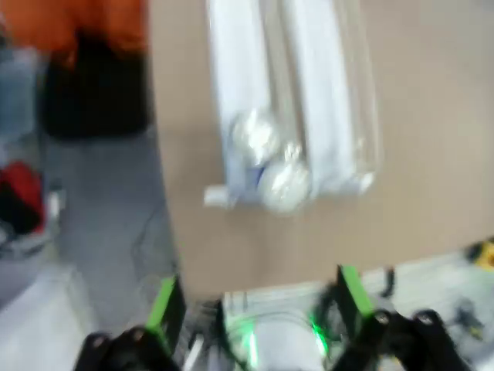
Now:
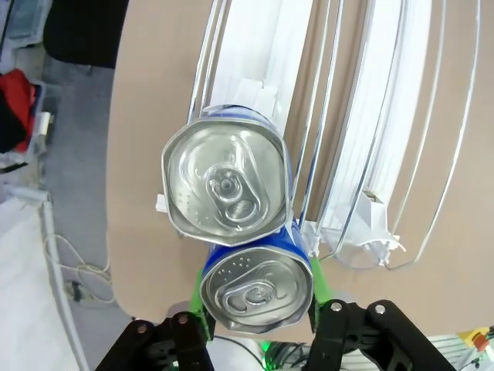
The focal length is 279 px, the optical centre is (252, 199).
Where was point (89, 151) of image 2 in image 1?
[104, 222]
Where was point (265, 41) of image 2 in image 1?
[247, 79]
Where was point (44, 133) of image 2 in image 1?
[55, 213]
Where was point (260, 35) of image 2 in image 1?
[242, 76]
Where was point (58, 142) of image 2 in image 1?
[72, 221]
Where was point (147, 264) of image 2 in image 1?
[206, 247]
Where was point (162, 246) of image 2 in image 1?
[215, 229]
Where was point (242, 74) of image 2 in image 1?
[239, 102]
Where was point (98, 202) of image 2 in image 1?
[122, 266]
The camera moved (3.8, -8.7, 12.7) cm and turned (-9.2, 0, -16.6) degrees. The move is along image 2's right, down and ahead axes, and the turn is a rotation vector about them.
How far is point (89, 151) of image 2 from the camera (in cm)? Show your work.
Match in image 1: (104, 222)
Lens distortion: too large to triangulate
Depth ≈ 116.7 cm
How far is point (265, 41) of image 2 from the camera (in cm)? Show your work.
Match in image 1: (247, 79)
Lens distortion: too large to triangulate
Depth ≈ 20.5 cm
